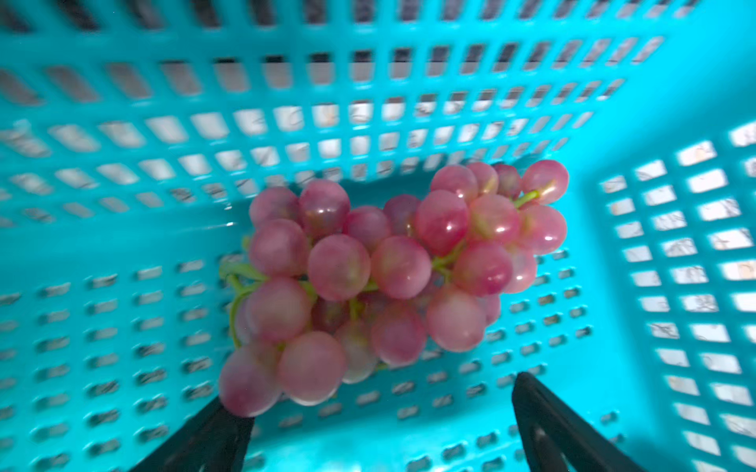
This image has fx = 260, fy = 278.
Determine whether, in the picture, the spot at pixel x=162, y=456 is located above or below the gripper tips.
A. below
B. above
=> A
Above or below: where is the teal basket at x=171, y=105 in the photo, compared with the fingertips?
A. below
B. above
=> B
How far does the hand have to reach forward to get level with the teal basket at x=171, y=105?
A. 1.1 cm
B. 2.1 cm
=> B
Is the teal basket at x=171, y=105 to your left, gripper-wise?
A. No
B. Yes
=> B
